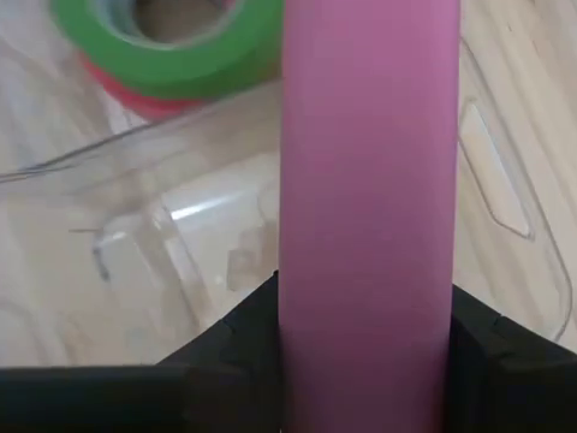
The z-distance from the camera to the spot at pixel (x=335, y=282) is 3 in.
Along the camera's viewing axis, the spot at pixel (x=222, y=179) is 11 in out.
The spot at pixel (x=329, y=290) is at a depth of 3 in.
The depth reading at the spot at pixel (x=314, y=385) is 3 in.
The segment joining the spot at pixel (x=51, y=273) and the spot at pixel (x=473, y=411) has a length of 11 in.
